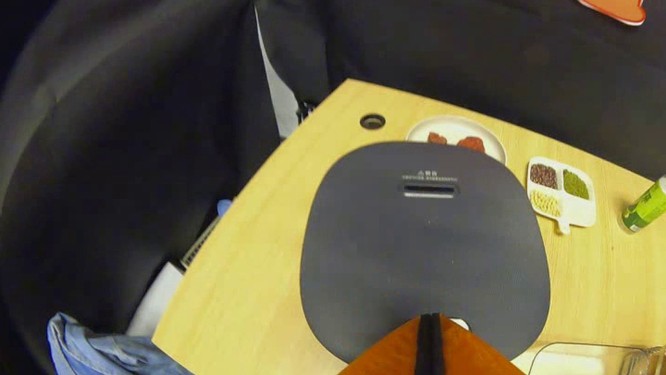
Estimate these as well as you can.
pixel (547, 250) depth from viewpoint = 371 millimeters
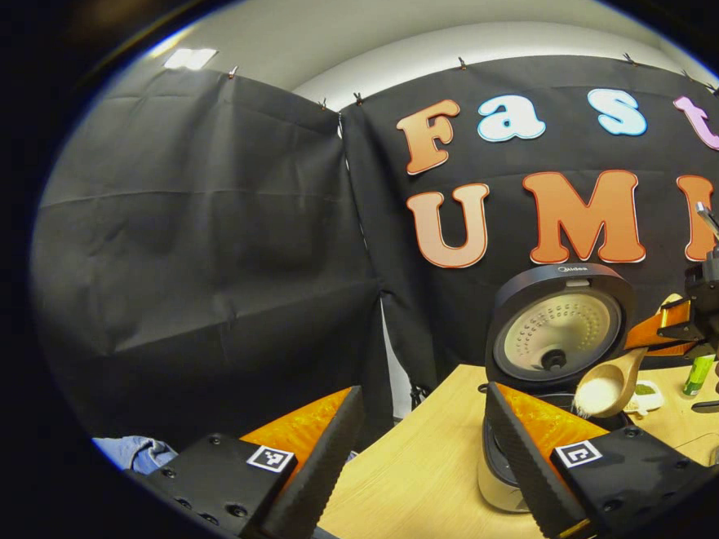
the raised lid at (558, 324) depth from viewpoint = 275 millimeters
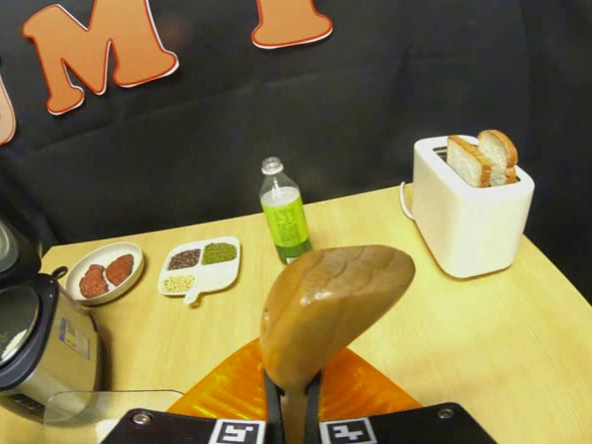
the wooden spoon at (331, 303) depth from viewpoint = 82 millimeters
